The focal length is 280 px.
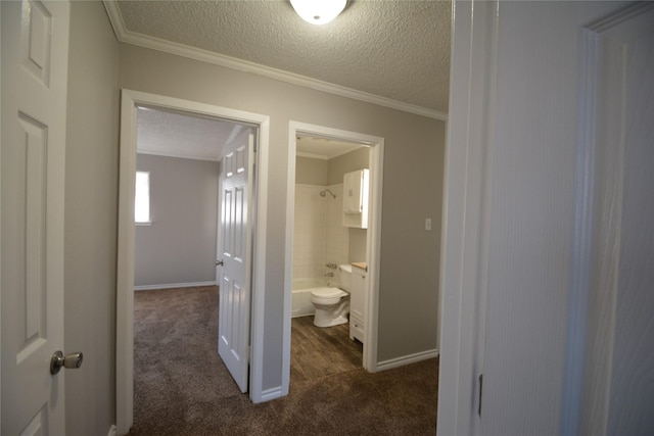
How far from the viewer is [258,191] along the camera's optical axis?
6.55 ft

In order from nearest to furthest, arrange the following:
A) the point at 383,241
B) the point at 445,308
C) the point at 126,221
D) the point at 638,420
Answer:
the point at 638,420
the point at 445,308
the point at 126,221
the point at 383,241

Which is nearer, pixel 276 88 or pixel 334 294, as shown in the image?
pixel 276 88

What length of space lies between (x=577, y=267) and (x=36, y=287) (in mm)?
1135

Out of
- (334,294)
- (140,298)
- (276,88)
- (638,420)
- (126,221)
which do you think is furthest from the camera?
(140,298)

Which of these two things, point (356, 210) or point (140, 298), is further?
point (140, 298)

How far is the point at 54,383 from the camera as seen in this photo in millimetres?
793

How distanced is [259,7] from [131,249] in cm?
155

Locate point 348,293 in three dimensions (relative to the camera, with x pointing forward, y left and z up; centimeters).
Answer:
(378, -30, -102)

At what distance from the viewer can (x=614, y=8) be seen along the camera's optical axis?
1.11ft

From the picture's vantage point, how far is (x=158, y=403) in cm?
200

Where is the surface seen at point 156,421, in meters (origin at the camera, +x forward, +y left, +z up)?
(1.83, 1.12, -1.34)

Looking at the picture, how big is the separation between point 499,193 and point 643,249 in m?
0.17

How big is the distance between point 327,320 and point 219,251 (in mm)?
2606

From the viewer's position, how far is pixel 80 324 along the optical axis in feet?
3.82

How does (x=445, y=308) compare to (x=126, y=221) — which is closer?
(x=445, y=308)

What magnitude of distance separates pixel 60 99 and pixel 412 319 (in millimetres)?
2801

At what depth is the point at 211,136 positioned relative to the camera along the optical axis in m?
3.87

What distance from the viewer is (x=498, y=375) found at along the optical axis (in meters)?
0.43

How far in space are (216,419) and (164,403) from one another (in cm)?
45

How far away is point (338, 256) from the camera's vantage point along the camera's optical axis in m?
4.43

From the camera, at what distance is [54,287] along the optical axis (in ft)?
2.61

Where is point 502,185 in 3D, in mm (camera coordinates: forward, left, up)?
(430, -270, 50)
